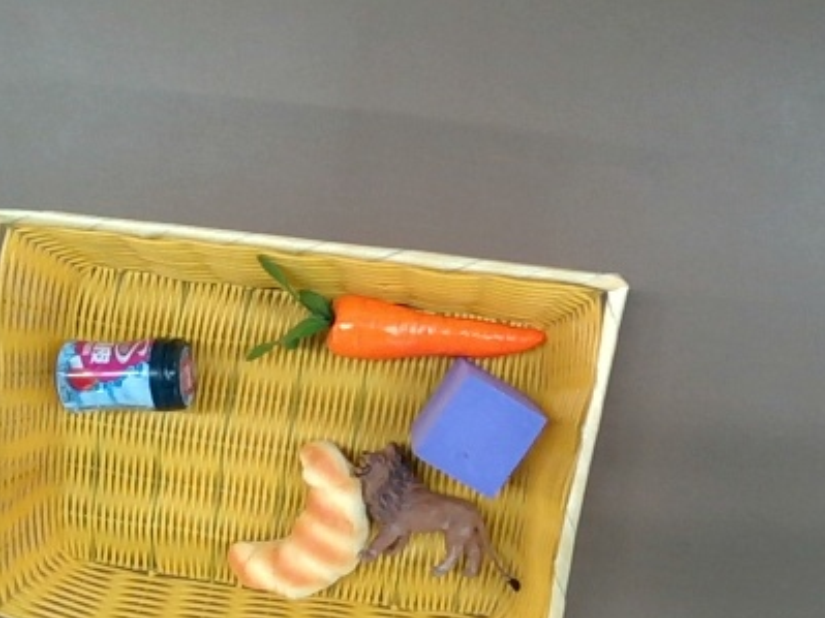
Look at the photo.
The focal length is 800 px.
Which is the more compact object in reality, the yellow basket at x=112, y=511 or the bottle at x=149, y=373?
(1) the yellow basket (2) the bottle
(2) the bottle

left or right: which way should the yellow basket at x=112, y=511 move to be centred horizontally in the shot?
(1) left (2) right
(2) right

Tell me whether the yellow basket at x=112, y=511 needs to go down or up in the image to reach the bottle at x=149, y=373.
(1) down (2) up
(2) up

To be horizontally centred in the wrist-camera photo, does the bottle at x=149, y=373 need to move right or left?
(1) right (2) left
(1) right

